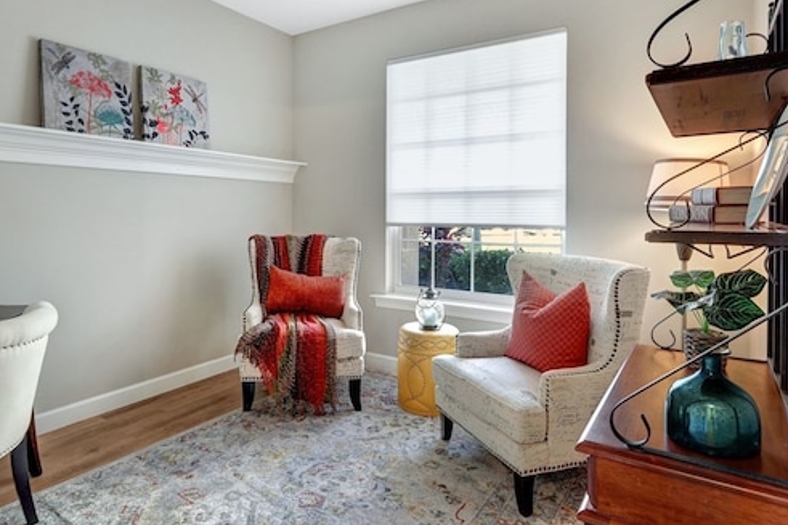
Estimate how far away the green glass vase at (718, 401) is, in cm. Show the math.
Edge pixels: (715, 353), (715, 457)
True span ≈ 20.5 cm
Apparent span = 457 - 353 = 104 px
Focal length ≈ 490 px
Distance = focal length × true span / apparent span = 490 × 20.5 / 104 = 96.6 cm
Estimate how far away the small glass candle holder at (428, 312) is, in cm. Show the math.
Edge pixels: (429, 287), (429, 331)
True span ≈ 27.4 cm
Apparent span = 331 - 287 = 44 px
Distance = focal length × true span / apparent span = 490 × 27.4 / 44 = 305.1 cm
